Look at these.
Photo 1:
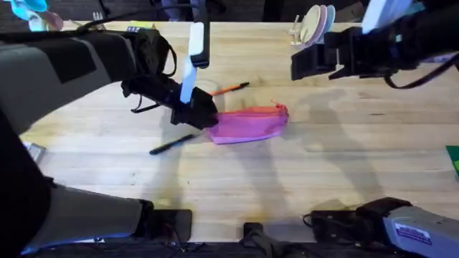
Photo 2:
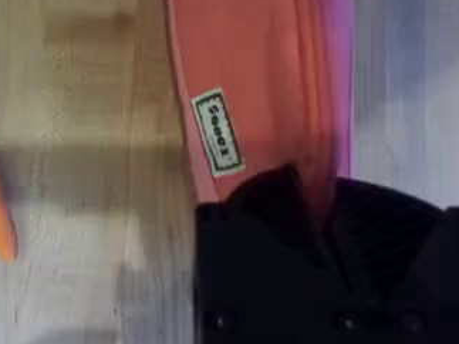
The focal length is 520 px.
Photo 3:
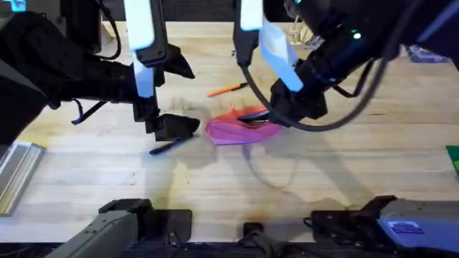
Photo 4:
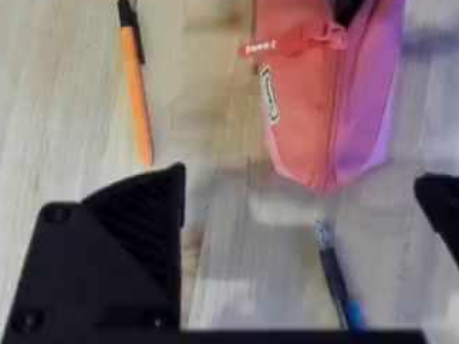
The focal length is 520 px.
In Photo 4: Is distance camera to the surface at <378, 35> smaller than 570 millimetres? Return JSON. {"value": true}
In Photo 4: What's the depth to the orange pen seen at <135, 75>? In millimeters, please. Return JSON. {"value_mm": 401}
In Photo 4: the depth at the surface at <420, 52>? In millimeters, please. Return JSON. {"value_mm": 372}
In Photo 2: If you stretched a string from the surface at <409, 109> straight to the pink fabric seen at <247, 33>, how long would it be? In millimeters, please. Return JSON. {"value_mm": 129}
